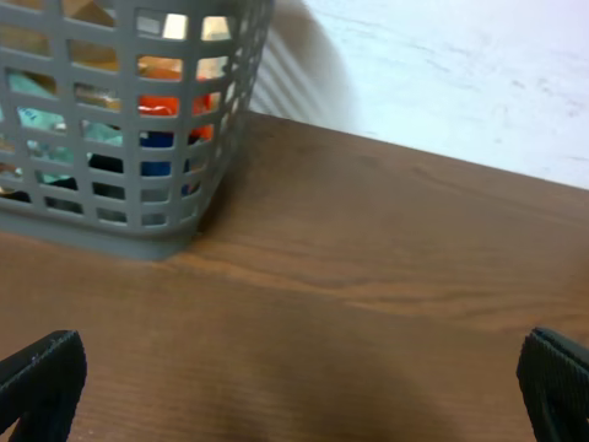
**Question:** What is the distance between the camera and pixel (x=568, y=98)? Use inches. Tell me briefly.
**Answer:** The z-distance from the camera to pixel (x=568, y=98) is 22.0 in.

**Question:** depth of pixel (x=308, y=294)
Use inches. Tell me briefly.
**Answer:** Seen from the camera, pixel (x=308, y=294) lies at a depth of 13.2 in.

**Question:** Tell me how far into the scene pixel (x=408, y=403) sits, measured from the camera. Use inches. Tell me briefly.
**Answer:** Along the camera's viewing axis, pixel (x=408, y=403) is 10.7 in out.

